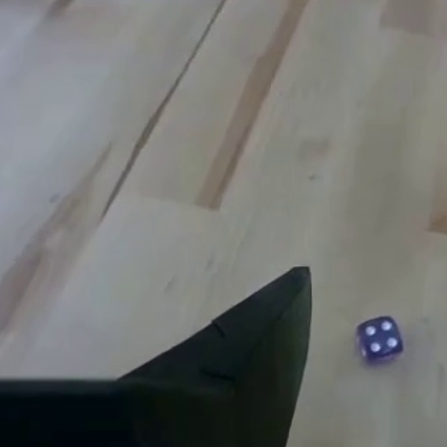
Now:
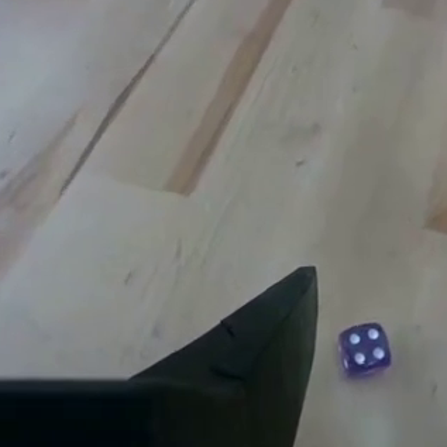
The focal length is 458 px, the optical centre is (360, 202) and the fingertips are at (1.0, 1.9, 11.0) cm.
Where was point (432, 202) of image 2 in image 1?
[434, 206]
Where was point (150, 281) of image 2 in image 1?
[187, 288]
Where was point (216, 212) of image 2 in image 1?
[241, 224]
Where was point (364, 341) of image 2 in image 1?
[379, 332]
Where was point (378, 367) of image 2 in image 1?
[392, 354]
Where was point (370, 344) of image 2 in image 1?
[384, 335]
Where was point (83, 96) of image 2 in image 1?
[116, 126]
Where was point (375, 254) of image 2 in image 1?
[385, 255]
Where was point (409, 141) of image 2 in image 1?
[411, 151]
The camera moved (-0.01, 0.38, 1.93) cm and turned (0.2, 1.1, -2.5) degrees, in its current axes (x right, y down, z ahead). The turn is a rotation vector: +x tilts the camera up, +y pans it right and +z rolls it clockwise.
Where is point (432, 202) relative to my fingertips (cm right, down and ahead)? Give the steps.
Match in image 1: (434, 206)
Lens distortion: small
Corrected for the turn = (434, 206) rotated by (-0.2, -1.1, 2.5) degrees = (425, 211)
Parallax in y = 211 − 202 = 9 px, too small to triangulate
Depth by eye ≈ 18.1 cm
Right of the camera = (x − centre x) × depth / focal length = (432 − 360) × 18.1 / 458 = 2.8 cm
Down from the camera = (y − centre y) × depth / focal length = (202 − 202) × 18.1 / 458 = 0.0 cm
Offset = (right, down, depth) − fingertips = (2.8, 0.0, 18.1) − (1.0, 1.9, 11.0) = (1.8, -1.9, 7.1) cm
Is that point where the fingertips would close? no
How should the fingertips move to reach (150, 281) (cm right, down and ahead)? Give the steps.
Match in image 1: (187, 288)
Lens distortion: small
Corrected for the turn = (187, 288) rotated by (-0.2, -1.1, 2.5) degrees = (173, 282)
Parallax in x = 173 − 150 = 23 px
Pixels from centre = 173 − 360 = -187 px
Depth = (focal length × move right − pixels from centre × move ahead) / parallax = (458 × (-0.01) − (-187) × 1.93) / 23 = (-4.58 − (-360.91)) / 23 = 356.33 / 23 = 15.5 cm
Right of the camera = (x − centre x) × depth / focal length = (150 − 360) × 15.5 / 458 = -7.1 cm
Down from the camera = (y − centre y) × depth / focal length = (281 − 202) × 15.5 / 458 = 2.7 cm
Offset = (right, down, depth) − fingertips = (-7.1, 2.7, 15.5) − (1.0, 1.9, 11.0) = (-8.1, 0.8, 4.5) cm
Is that point where the fingertips would close? no
